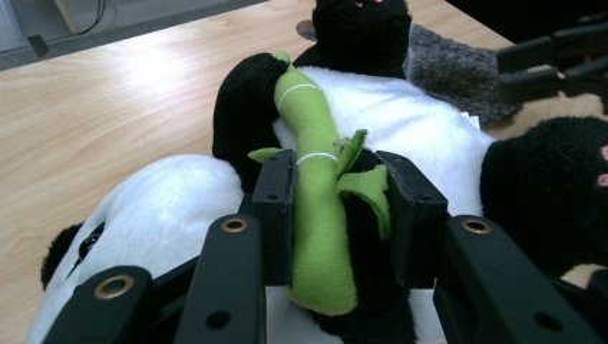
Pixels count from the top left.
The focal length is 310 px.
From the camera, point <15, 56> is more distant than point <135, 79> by 85.7 cm.
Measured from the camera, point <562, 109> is 37.7 cm away.
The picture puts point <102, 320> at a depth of 5.0 cm.
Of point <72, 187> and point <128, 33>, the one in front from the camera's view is point <72, 187>.
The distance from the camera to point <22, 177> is 23.8 cm.
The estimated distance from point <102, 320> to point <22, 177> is 26.4 cm.
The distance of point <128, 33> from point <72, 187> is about 137.9 cm.
